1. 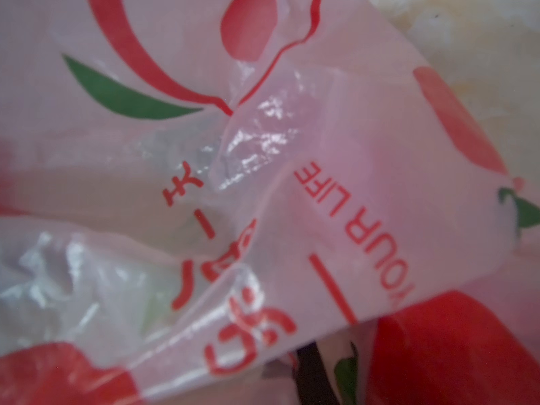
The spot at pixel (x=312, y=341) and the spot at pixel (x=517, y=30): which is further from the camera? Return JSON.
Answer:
{"value": "spot at pixel (x=517, y=30)"}
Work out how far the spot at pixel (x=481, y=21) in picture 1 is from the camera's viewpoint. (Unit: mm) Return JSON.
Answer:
{"value_mm": 121}
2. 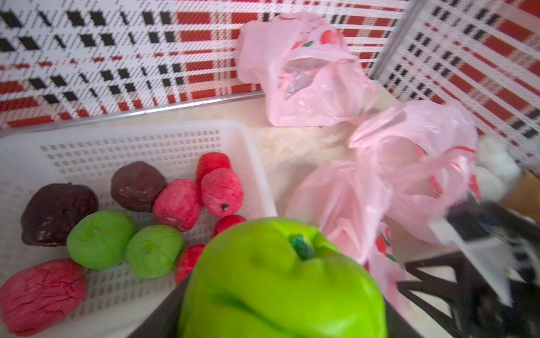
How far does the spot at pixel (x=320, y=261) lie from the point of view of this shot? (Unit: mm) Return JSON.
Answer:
{"value_mm": 65}
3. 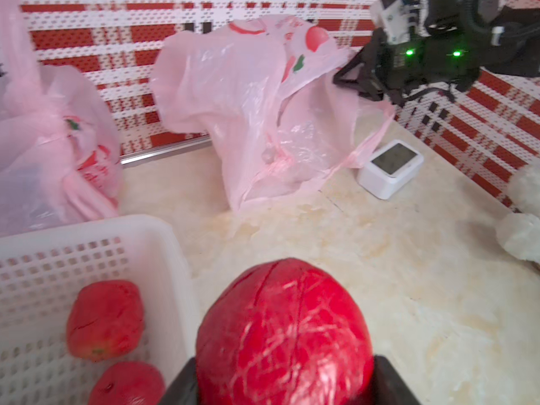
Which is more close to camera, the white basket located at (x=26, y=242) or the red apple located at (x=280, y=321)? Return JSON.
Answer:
{"value": "red apple"}
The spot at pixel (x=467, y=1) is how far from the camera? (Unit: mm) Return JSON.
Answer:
{"value_mm": 308}
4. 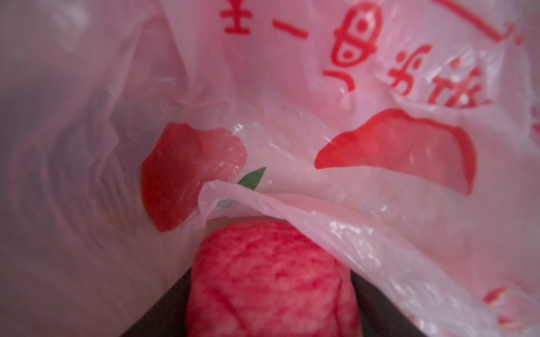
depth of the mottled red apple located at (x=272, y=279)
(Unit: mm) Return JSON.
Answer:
{"value_mm": 64}
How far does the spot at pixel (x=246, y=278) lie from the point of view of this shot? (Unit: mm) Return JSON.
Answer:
{"value_mm": 64}
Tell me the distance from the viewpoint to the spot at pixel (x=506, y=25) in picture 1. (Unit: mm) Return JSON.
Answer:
{"value_mm": 115}
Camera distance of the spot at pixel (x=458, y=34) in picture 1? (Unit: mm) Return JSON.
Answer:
{"value_mm": 125}
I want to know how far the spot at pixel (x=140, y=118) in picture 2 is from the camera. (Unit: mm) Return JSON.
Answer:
{"value_mm": 440}
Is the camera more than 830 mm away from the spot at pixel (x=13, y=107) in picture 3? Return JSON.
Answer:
{"value": false}
